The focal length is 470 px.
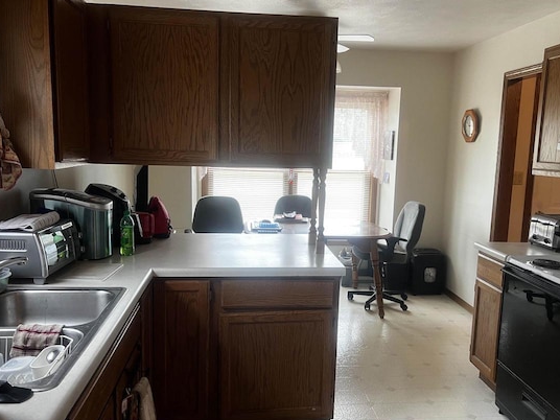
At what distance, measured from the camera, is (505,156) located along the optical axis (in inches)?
151

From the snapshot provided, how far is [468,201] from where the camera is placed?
4.40m

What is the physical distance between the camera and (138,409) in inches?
67.4

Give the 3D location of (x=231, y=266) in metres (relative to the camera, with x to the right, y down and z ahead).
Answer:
(-0.23, 0.27, 2.18)

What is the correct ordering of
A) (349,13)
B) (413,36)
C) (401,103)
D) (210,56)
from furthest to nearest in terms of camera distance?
(401,103) > (413,36) > (349,13) > (210,56)

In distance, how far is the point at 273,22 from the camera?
7.63ft

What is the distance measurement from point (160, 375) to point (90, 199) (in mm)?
905

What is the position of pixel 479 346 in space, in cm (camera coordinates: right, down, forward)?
(125, 86, 289)

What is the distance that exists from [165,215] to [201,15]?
1.18 m

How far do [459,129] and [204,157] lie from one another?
3164 millimetres

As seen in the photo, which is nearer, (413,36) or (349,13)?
(349,13)

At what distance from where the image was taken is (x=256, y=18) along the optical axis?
2323mm

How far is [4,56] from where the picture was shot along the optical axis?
1860 millimetres

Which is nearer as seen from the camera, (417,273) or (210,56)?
(210,56)

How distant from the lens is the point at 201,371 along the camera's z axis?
2.23 metres

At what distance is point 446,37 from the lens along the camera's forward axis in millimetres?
4082

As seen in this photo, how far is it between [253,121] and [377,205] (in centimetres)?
349

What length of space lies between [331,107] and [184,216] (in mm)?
2968

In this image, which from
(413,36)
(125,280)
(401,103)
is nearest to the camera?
(125,280)

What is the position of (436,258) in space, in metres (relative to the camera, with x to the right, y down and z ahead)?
(1.60, 0.50, 4.72)

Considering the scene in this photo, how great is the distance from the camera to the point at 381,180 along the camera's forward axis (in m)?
5.43

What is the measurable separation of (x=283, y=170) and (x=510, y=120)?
2556mm
